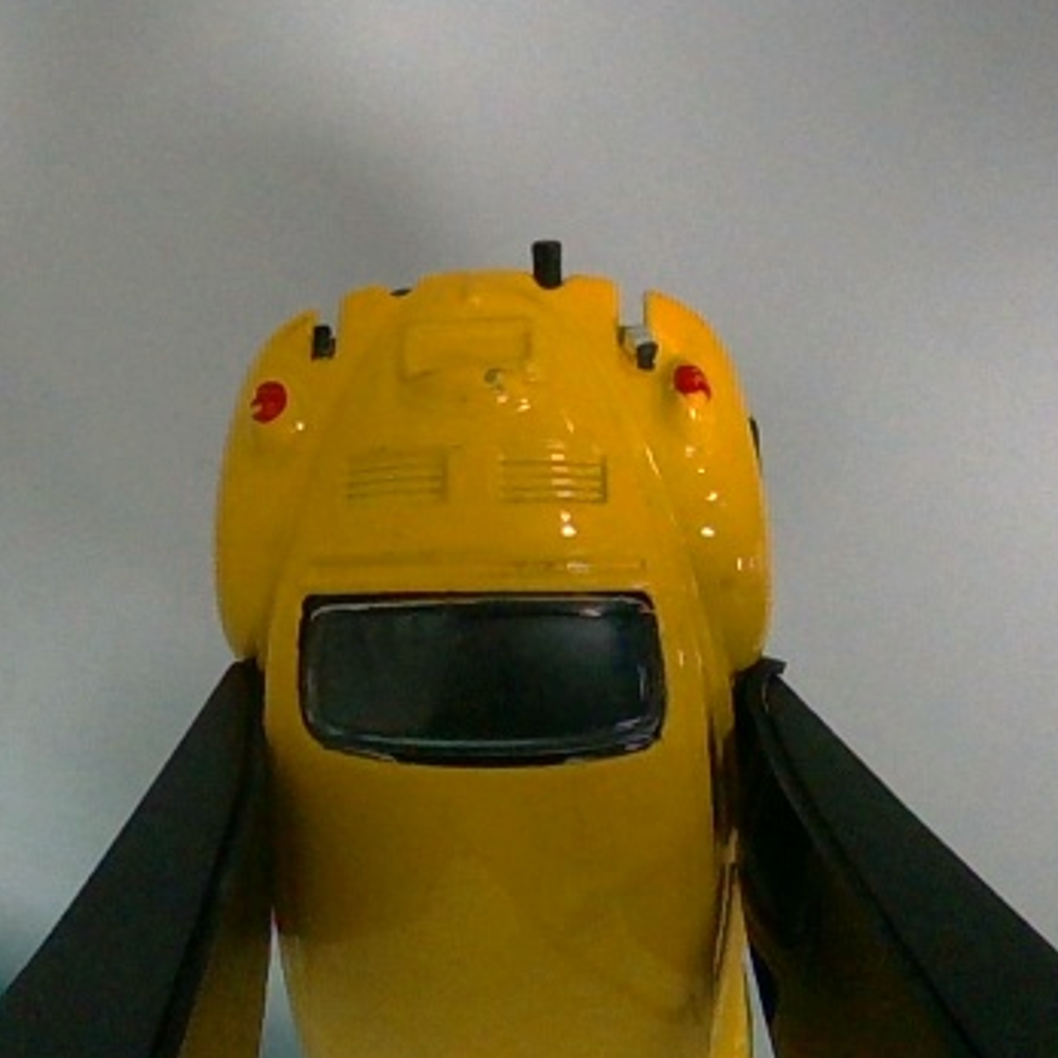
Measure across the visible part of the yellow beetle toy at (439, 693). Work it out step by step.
True span: about 3.3 cm
Opposite edges: (266, 693), (730, 693)
Span in pixels = 730 - 266 = 464 px
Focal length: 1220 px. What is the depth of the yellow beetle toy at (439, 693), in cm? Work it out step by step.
Distance = focal length * true span / span in pixels = 1220 * 3.3 / 464 = 8.7 cm
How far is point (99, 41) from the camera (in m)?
0.193
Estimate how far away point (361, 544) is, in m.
0.084
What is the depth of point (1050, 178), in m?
0.167
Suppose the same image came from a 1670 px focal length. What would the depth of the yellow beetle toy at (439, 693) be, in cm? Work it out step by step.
Distance = focal length * true span / span in pixels = 1670 * 3.3 / 464 = 11.9 cm
